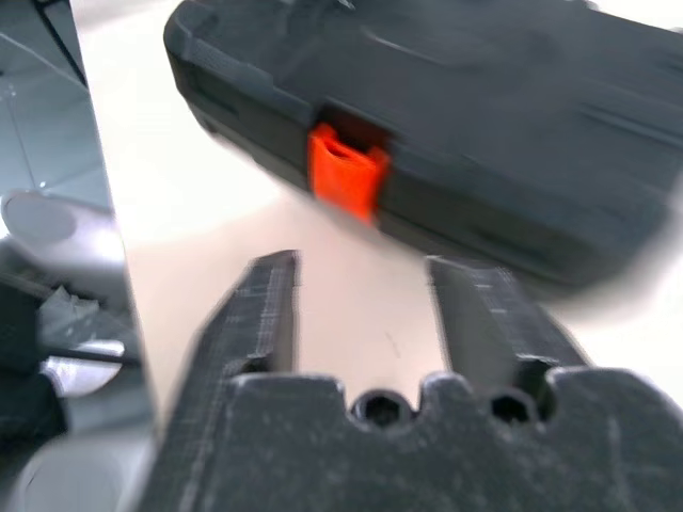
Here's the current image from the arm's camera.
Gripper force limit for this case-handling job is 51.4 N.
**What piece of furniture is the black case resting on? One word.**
Table

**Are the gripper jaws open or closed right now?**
Open

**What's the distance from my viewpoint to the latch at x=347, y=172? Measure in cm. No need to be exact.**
15

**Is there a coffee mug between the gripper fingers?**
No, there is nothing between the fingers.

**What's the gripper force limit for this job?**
51.4 N

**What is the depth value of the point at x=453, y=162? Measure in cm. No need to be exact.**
14

